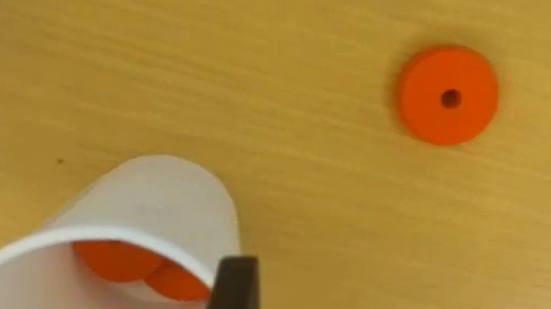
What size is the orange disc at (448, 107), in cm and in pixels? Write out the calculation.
Physical span ~ 3.6 cm
Opposite edges: (448, 46), (448, 145)
Span in the image = 145 - 46 = 99 px
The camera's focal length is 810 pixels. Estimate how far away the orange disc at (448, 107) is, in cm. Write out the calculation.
Distance = focal length * physical span / span in the image = 810 * 3.6 / 99 = 29.5 cm
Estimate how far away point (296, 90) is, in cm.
30.0
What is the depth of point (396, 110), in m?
0.303
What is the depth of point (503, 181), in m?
0.315
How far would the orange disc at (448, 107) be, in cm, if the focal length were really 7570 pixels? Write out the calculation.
Distance = focal length * physical span / span in the image = 7570 * 3.6 / 99 = 275.3 cm
